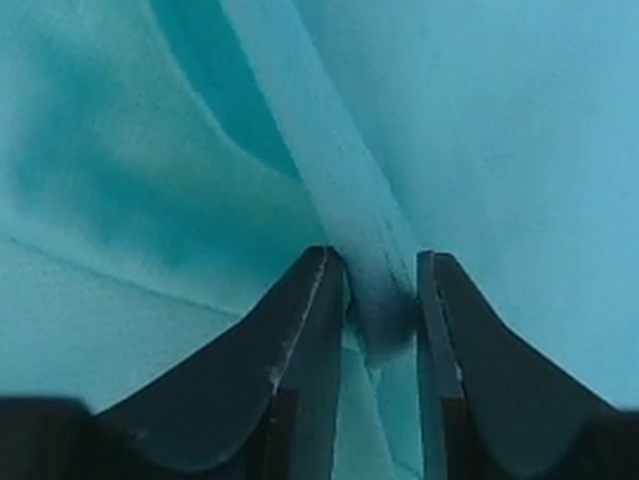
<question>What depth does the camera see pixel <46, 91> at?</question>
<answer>155 mm</answer>
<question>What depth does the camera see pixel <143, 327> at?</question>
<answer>163 mm</answer>
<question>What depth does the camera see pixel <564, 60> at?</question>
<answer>167 mm</answer>
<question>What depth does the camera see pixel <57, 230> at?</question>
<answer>158 mm</answer>
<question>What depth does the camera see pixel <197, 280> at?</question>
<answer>161 mm</answer>
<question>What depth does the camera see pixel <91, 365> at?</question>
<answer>163 mm</answer>
